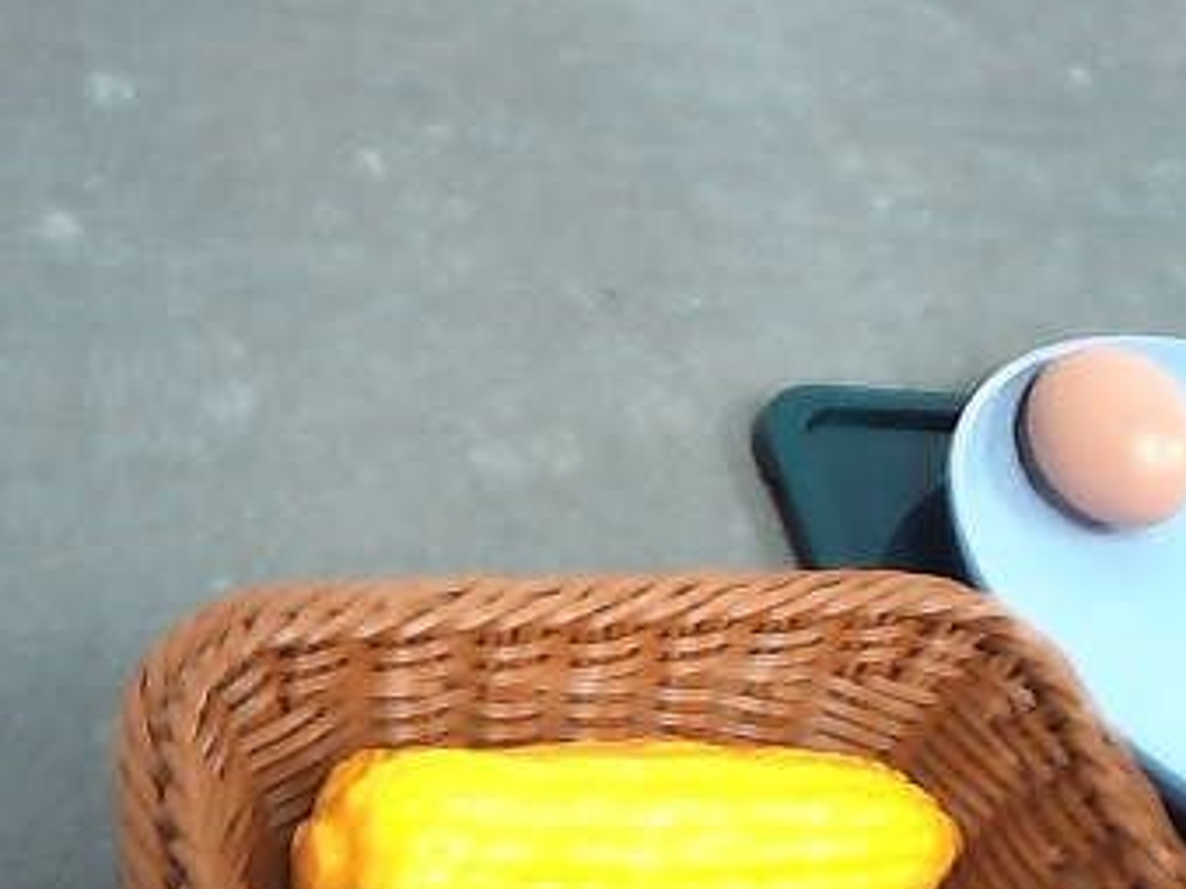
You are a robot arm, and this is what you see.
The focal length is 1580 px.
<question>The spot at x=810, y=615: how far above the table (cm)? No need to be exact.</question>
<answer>Its height is 6 cm.</answer>
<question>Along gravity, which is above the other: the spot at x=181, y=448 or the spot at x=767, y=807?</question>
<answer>It's the spot at x=767, y=807.</answer>
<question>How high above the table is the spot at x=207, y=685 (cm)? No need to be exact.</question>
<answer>Its height is 7 cm.</answer>
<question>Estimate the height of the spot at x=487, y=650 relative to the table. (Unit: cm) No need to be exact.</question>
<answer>It's 6 cm up.</answer>
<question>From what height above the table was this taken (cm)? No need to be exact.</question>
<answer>It's 29 cm up.</answer>
